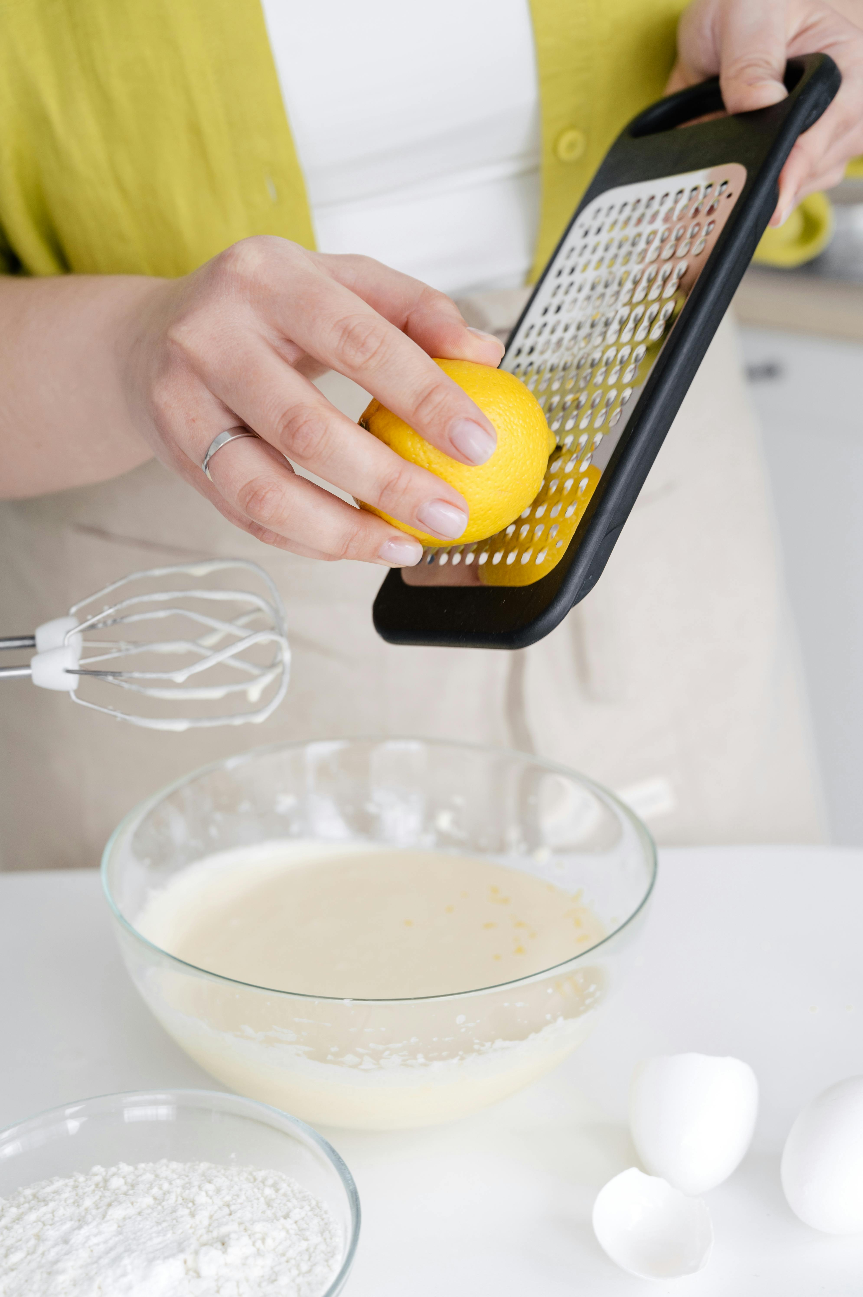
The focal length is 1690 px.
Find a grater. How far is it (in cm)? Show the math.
Pixel: (613, 356)
Edge pixels: (462, 646), (810, 55)
Size in the image = √((810 − 462)² + (646 − 55)²) = 686 px
True size ≈ 22.0 cm
Depth = focal length × true size / size in the image = 1690 × 22.0 / 686 = 54.2 cm
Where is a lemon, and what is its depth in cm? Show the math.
Pixel: (497, 472)
Edge pixels: (362, 506), (544, 418)
Size in the image = √((544 − 362)² + (506 − 418)²) = 202 px
True size ≈ 6.2 cm
Depth = focal length × true size / size in the image = 1690 × 6.2 / 202 = 51.9 cm
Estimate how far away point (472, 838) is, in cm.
71.2
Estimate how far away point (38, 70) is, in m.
0.649
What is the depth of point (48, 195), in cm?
69.2
